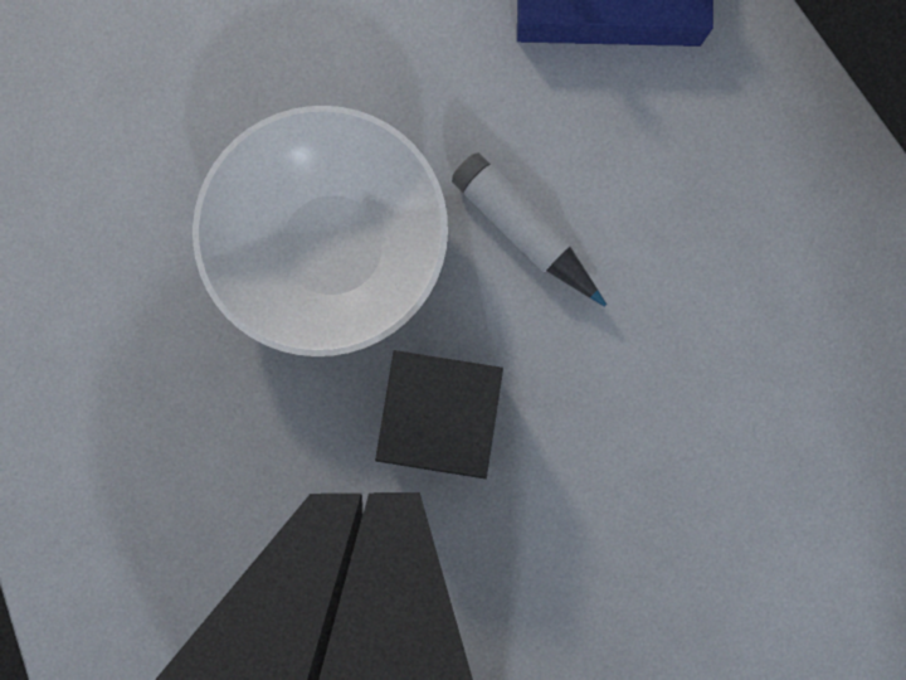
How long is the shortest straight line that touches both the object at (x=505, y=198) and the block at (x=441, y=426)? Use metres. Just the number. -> 0.047
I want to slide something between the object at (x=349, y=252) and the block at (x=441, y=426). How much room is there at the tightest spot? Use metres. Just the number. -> 0.007
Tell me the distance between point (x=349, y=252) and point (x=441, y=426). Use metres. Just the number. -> 0.094
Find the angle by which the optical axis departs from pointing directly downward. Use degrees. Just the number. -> 5
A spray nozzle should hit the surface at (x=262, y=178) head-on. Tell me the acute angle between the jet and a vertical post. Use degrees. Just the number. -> 42
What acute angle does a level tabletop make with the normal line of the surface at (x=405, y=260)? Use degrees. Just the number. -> 53
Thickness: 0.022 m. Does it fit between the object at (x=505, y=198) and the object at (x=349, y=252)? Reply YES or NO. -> NO
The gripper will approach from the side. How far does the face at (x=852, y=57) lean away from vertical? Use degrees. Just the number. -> 0
